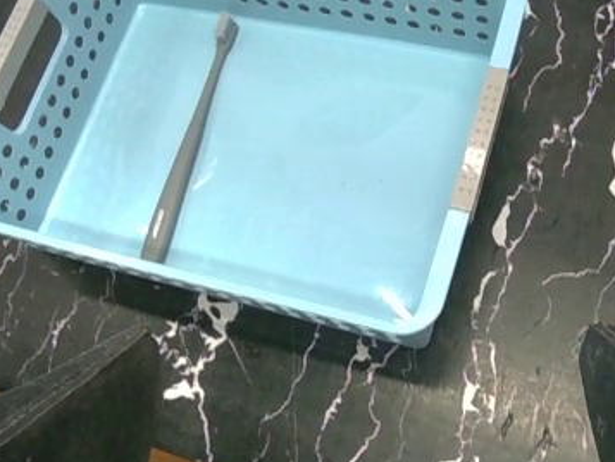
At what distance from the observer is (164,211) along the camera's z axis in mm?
478

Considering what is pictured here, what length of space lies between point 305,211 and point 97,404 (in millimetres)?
347

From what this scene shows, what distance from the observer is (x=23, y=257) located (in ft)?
1.66

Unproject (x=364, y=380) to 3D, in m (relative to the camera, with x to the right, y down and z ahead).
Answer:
(0.033, 0.084, 0.420)

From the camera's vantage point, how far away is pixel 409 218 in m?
0.44

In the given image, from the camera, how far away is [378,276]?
43.4 centimetres

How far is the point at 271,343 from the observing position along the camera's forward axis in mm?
442

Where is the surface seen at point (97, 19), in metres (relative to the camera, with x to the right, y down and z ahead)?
(-0.139, -0.141, 0.516)

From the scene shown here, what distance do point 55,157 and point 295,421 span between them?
23.6 centimetres

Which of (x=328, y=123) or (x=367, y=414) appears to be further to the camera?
(x=328, y=123)

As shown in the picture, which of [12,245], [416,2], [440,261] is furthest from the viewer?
[12,245]

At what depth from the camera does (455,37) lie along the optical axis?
45.9cm

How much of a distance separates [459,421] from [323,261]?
4.80 inches

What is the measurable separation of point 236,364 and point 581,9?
12.18 inches

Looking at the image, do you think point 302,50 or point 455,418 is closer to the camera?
point 455,418

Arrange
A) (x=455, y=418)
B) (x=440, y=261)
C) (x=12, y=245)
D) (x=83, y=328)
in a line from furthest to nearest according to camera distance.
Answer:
1. (x=12, y=245)
2. (x=83, y=328)
3. (x=455, y=418)
4. (x=440, y=261)

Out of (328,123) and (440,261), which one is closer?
(440,261)

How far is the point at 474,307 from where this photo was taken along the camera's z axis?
418mm

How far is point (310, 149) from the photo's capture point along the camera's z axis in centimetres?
47.5

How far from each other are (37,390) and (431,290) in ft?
0.81

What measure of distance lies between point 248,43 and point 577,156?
23.1 cm

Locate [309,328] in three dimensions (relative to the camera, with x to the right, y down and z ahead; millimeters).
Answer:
(2, 57, 439)

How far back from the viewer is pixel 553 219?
1.388 ft
